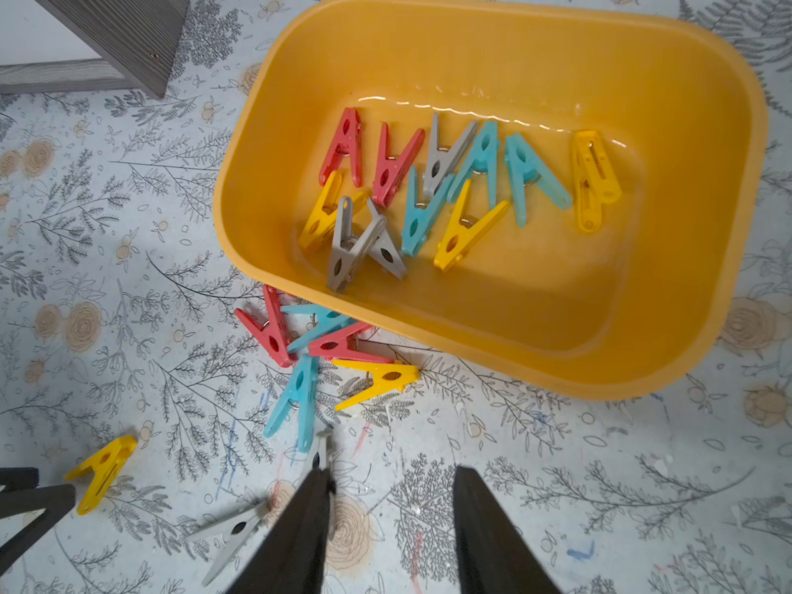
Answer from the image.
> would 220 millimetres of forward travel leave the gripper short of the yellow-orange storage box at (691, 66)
No
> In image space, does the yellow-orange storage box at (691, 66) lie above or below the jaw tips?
Above
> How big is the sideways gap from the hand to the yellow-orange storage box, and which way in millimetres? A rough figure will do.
Right: 136 millimetres
